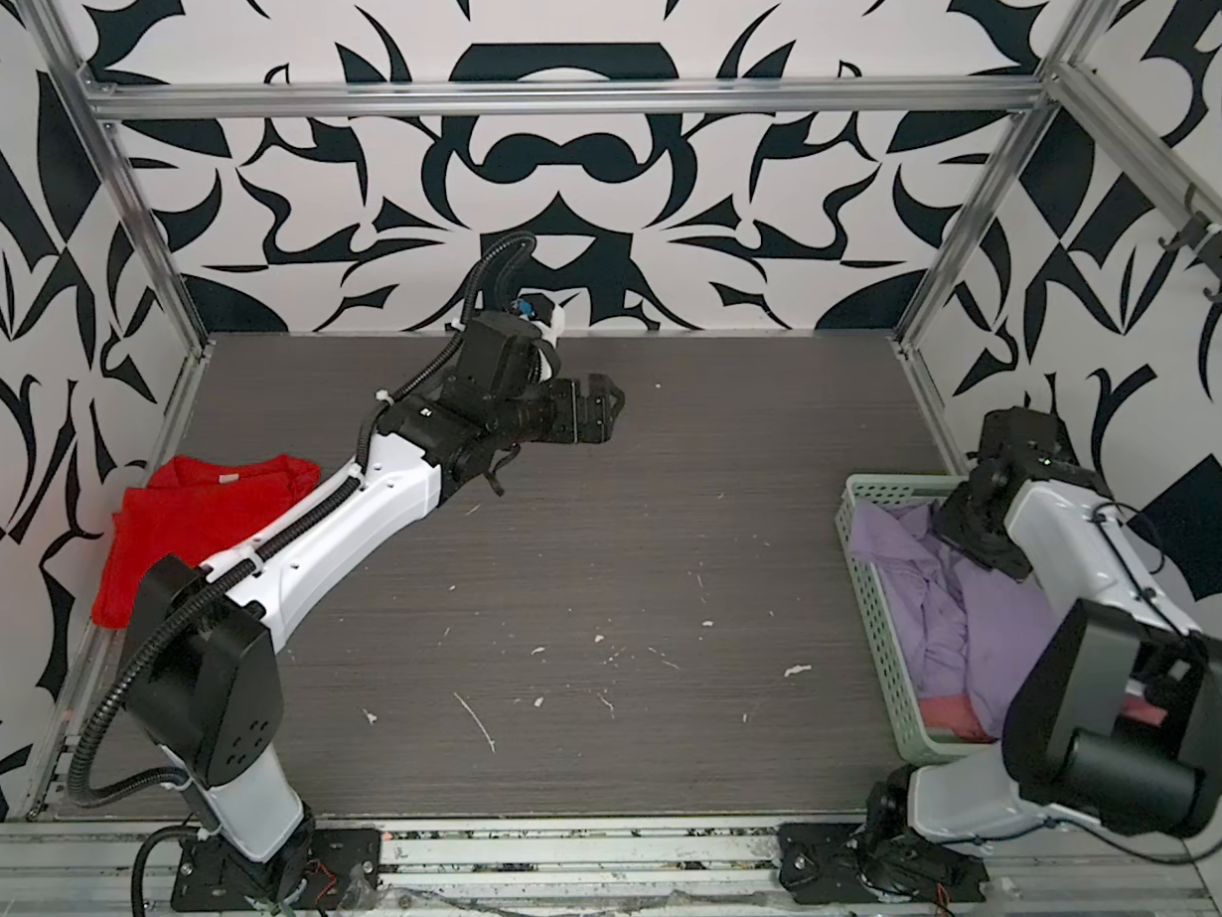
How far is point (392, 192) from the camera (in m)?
1.09
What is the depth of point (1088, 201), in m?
0.90
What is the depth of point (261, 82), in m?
0.95
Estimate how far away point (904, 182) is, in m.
1.07
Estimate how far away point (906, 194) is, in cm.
109.1
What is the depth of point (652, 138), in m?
1.02
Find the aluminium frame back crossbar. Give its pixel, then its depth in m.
(111, 104), 0.953 m
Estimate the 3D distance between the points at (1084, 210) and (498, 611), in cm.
86.2
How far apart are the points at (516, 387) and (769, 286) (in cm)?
72.1
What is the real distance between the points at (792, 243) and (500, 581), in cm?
68.1
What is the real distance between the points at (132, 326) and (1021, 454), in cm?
110.6
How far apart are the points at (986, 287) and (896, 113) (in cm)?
29.4
